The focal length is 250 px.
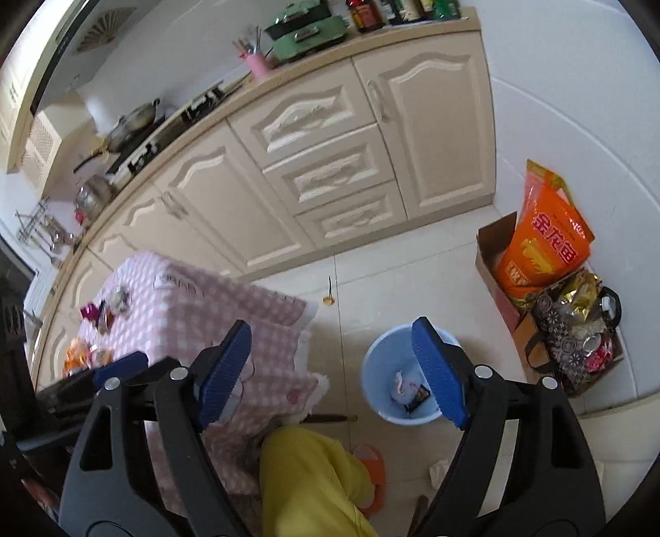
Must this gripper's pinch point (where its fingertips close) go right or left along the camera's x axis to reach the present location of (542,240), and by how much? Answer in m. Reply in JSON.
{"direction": "right", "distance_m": 0.559}

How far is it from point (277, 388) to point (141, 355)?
0.214 metres

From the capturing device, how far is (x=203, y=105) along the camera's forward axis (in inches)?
32.76

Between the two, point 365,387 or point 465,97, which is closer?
point 365,387

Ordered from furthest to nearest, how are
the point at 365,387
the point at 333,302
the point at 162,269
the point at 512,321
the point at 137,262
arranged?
the point at 333,302, the point at 512,321, the point at 365,387, the point at 137,262, the point at 162,269

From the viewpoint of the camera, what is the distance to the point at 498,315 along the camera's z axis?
712 mm

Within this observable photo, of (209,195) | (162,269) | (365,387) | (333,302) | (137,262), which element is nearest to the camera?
(162,269)

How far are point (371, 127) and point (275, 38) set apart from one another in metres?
0.445

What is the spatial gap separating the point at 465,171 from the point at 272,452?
3.288ft

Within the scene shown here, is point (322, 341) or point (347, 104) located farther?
point (322, 341)

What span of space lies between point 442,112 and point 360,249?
0.666 meters

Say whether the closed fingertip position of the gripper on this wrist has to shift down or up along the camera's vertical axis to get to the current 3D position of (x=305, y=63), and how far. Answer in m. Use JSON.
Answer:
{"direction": "up", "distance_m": 0.542}

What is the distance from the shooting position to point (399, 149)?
759 millimetres

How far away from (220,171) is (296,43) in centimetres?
49.2

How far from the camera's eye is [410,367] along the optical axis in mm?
711

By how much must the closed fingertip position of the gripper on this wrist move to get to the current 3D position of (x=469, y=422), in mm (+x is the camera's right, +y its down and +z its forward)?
(39, 12, -75)

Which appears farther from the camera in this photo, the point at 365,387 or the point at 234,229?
the point at 234,229

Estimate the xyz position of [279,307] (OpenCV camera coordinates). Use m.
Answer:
(-0.101, 0.103, 0.479)

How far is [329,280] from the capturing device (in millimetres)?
1098

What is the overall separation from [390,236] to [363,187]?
29.8 cm

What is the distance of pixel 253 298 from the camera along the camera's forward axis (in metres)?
0.442

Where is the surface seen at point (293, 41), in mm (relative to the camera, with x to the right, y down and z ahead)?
(-117, -646, 567)

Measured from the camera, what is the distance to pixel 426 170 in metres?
0.824

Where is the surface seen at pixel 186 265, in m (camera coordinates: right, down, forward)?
(-0.238, 0.018, 0.371)

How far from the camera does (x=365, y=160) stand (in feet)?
2.582

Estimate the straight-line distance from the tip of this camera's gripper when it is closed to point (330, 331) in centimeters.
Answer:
85.8

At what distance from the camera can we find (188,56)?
2.650 ft
